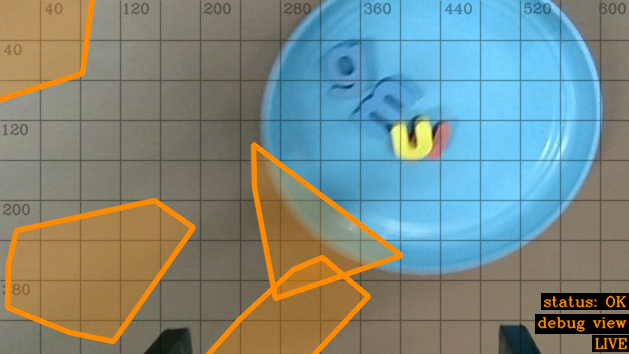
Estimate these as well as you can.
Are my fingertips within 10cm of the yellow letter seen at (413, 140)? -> no
